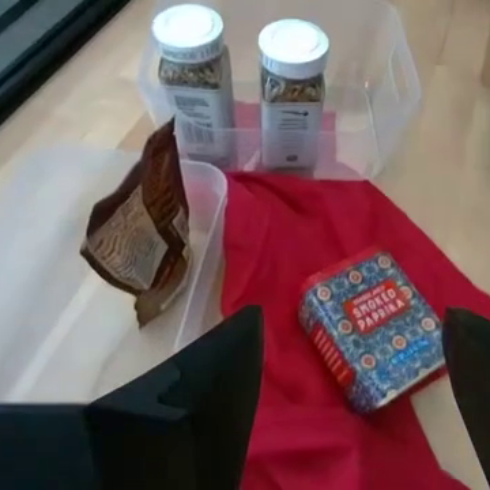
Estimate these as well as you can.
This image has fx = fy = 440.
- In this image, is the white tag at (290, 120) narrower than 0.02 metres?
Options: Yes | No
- No
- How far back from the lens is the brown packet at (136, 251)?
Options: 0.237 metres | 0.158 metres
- 0.237 metres
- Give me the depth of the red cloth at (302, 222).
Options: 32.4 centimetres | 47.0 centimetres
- 32.4 centimetres
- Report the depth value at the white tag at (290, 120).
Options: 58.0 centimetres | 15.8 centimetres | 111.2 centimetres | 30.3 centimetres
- 30.3 centimetres
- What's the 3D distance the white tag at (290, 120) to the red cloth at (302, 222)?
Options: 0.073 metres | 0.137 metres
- 0.073 metres
